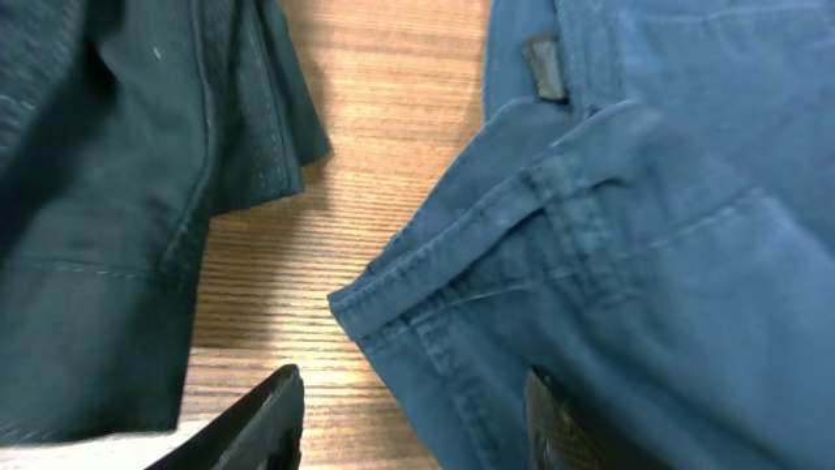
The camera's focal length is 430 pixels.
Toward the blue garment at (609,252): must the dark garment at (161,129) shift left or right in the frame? right
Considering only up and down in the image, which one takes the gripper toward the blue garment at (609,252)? up
